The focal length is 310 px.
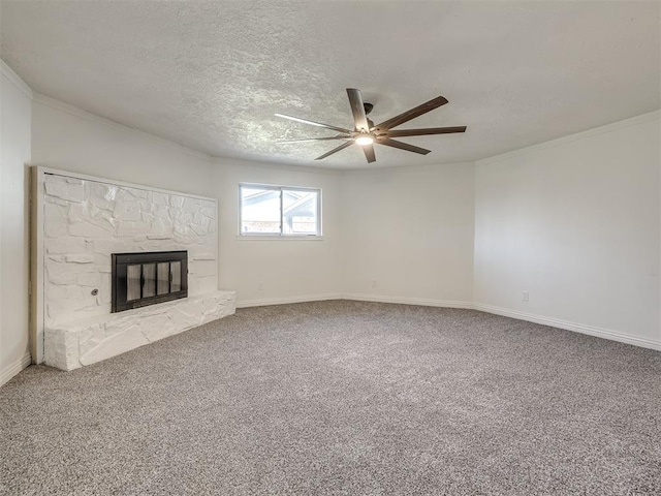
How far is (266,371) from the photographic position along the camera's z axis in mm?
2582

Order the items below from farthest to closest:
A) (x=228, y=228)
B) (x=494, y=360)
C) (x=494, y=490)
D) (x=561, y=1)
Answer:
(x=228, y=228) → (x=494, y=360) → (x=561, y=1) → (x=494, y=490)

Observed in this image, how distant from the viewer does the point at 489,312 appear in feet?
15.6

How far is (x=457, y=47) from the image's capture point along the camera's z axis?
202 centimetres

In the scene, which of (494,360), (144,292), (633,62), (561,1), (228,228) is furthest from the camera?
(228,228)

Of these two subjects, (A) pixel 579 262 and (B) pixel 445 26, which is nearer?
(B) pixel 445 26

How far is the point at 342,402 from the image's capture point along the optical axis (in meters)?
2.08

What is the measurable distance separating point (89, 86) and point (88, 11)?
1.07m

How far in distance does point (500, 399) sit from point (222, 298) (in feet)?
11.7

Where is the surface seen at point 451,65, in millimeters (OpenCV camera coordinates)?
(883, -1327, 2234)

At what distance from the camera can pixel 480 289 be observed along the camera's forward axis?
194 inches

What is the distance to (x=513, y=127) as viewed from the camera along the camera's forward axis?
3.48 m

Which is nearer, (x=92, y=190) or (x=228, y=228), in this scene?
(x=92, y=190)

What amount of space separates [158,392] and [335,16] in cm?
272

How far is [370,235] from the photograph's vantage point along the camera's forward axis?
18.5 feet

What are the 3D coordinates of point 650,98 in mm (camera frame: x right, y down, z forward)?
(2896, -1352, 2781)

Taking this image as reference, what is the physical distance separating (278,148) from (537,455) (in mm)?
4031

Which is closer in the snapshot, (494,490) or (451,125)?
(494,490)

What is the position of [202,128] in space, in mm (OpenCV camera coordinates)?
(-1465, -1370, 3525)

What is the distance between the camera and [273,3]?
164 centimetres

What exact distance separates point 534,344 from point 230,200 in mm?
4498

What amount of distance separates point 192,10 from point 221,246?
353 centimetres

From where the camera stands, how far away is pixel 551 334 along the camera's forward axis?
3.65 meters
